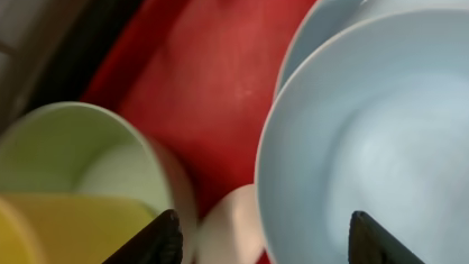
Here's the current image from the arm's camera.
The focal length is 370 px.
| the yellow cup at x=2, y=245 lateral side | left |
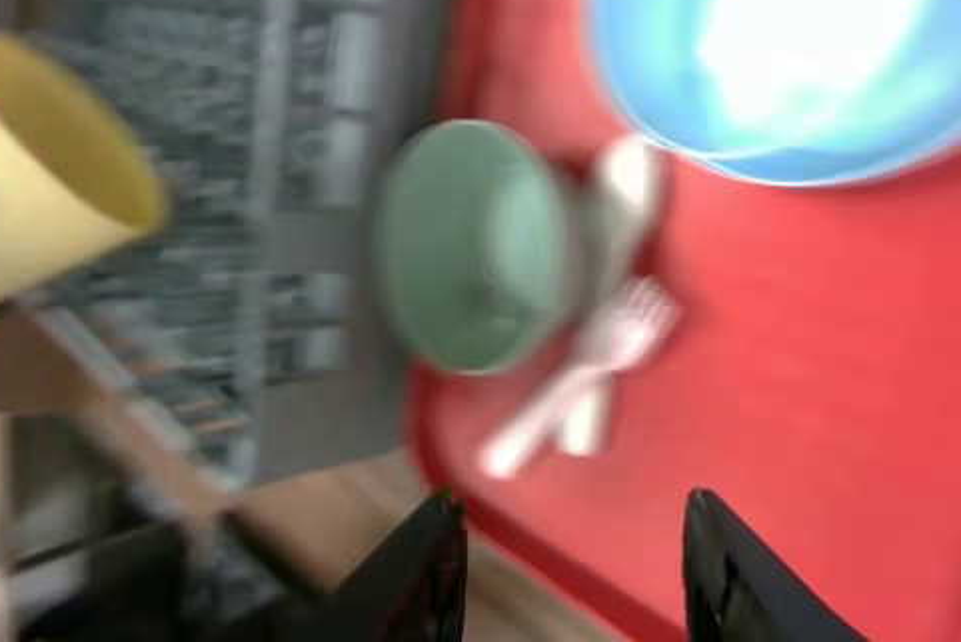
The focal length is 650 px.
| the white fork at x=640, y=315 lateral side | right |
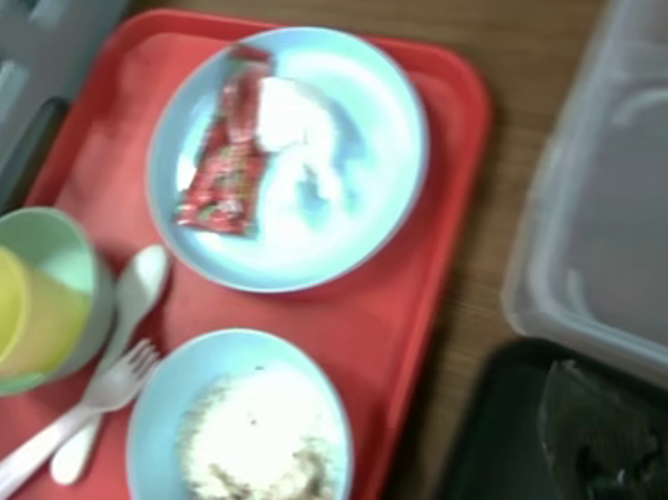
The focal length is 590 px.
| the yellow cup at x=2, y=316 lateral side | left |
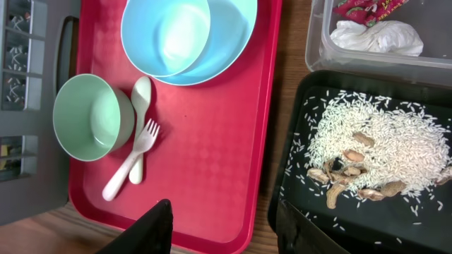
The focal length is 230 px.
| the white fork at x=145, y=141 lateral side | left |
